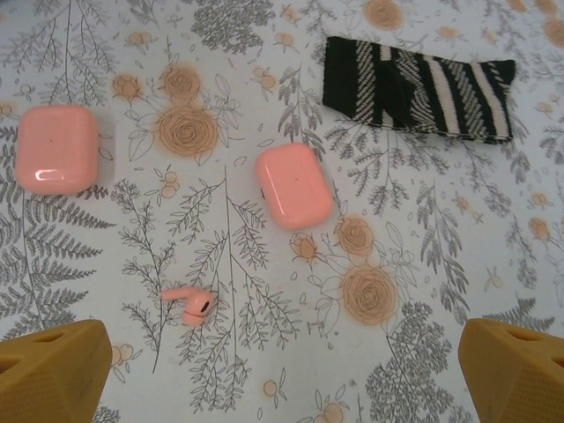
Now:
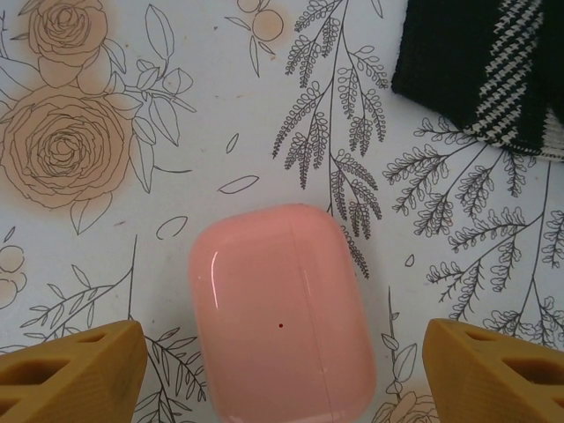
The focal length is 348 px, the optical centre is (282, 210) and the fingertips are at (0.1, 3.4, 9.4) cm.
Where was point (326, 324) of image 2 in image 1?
[312, 179]
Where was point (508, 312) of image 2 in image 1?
[380, 186]
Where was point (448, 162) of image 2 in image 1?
[349, 131]
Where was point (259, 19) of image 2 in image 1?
[264, 79]
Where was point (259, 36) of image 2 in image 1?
[265, 86]
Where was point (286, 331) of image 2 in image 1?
[299, 182]
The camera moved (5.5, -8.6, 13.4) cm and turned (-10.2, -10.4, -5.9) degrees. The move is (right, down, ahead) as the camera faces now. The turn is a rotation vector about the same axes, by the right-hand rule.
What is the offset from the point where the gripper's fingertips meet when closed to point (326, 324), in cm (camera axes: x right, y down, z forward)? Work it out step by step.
In image 1: (312, 179)
Lens distortion: small
With the camera's turn undone = (312, 179) rotated by (10.2, 10.4, 5.9) degrees = (386, 120)
Shift in y = 120 - 324 = -204 px
Pixels from centre = 120 - 210 = -90 px
Depth = (focal length * move down - pixels from centre * move ahead) / shift = (348 * (-8.6) - (-90) * 13.4) / (-204) = (-2992.8 - (-1206)) / (-204) = -1786.8 / (-204) = 8.8 cm
Right of the camera = (x - centre x) * depth / focal length = (326 - 282) * 8.8 / 348 = 1.1 cm
Down from the camera = (y - centre y) * depth / focal length = (324 - 210) * 8.8 / 348 = 2.9 cm
Offset = (right, down, depth) - fingertips = (1.1, 2.9, 8.8) - (0.1, 3.4, 9.4) = (1.0, -0.5, -0.6) cm
Would closing now pinch that exact spot? yes
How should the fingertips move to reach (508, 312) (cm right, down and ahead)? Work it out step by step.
In image 1: (380, 186)
Lens distortion: small
With the camera's turn undone = (380, 186) rotated by (10.2, 10.4, 5.9) degrees = (462, 133)
Shift in y = 133 - 312 = -179 px
Pixels from centre = 133 - 210 = -77 px
Depth = (focal length * move down - pixels from centre * move ahead) / shift = (348 * (-8.6) - (-77) * 13.4) / (-179) = (-2992.8 - (-1031.8)) / (-179) = -1961 / (-179) = 11.0 cm
Right of the camera = (x - centre x) * depth / focal length = (508 - 282) * 11.0 / 348 = 7.1 cm
Down from the camera = (y - centre y) * depth / focal length = (312 - 210) * 11.0 / 348 = 3.2 cm
Offset = (right, down, depth) - fingertips = (7.1, 3.2, 11.0) - (0.1, 3.4, 9.4) = (7.0, -0.2, 1.6) cm
Would closing now pinch that exact spot? no
